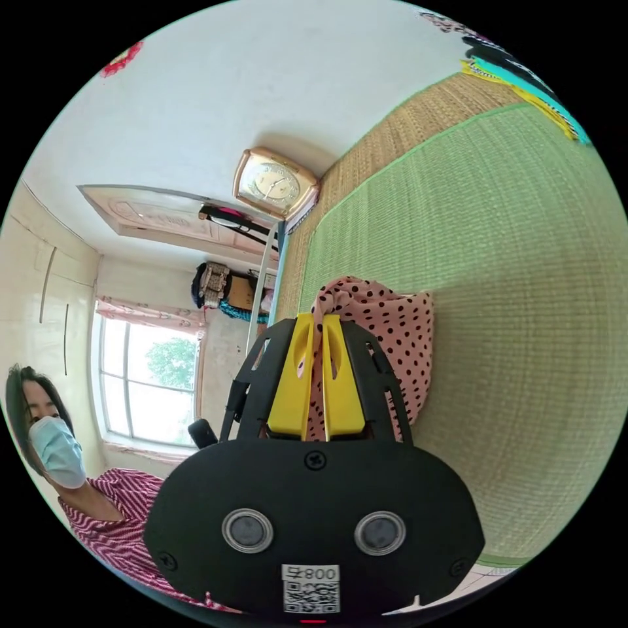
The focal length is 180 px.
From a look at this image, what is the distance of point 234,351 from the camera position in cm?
278.2

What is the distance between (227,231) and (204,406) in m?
2.65

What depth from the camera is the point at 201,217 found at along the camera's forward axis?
1.00 m

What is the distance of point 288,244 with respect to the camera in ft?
3.18

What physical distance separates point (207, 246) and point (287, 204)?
1.34 meters

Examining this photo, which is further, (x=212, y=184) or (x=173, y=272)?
(x=173, y=272)

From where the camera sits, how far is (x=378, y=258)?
377 millimetres

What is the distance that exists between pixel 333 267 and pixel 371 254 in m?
0.16

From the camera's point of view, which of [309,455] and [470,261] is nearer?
[309,455]

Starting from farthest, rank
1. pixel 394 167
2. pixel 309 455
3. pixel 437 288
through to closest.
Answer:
1. pixel 394 167
2. pixel 437 288
3. pixel 309 455

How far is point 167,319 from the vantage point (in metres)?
2.26

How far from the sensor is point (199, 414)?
246.1cm

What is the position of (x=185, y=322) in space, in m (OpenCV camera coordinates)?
(-1.930, 0.018, 2.386)

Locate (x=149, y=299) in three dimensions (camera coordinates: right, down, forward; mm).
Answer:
(-2518, -323, 2143)

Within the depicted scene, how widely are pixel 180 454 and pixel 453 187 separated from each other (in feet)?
13.47

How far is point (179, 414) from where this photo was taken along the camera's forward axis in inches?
97.58

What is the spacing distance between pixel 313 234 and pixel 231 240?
51.53 inches

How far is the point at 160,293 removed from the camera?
2233 mm

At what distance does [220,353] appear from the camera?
2682mm

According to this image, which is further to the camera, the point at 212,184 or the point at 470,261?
the point at 212,184

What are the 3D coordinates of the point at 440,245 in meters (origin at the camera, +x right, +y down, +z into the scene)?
(0.213, -0.126, 0.248)

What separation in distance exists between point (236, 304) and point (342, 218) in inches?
80.20

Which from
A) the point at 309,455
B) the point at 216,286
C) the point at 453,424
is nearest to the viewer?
the point at 309,455
